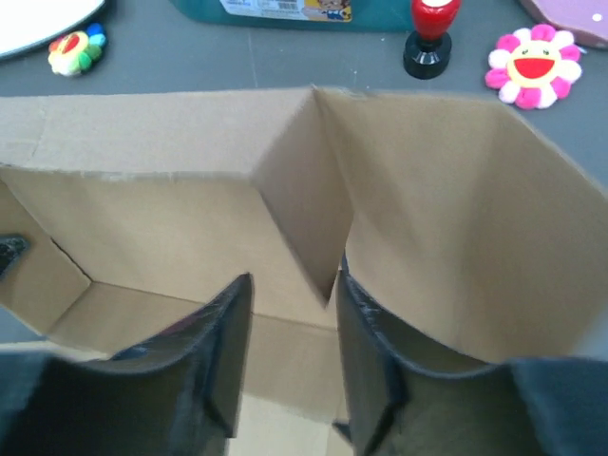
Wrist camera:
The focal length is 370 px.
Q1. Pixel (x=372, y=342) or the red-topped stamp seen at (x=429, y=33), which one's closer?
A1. Pixel (x=372, y=342).

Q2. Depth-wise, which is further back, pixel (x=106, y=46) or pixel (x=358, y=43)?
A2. Pixel (x=106, y=46).

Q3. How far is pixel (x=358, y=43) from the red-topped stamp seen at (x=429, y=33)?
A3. 0.085 m.

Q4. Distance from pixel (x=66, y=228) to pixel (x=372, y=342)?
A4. 0.278 m.

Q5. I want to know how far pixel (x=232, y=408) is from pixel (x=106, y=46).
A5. 0.462 m.

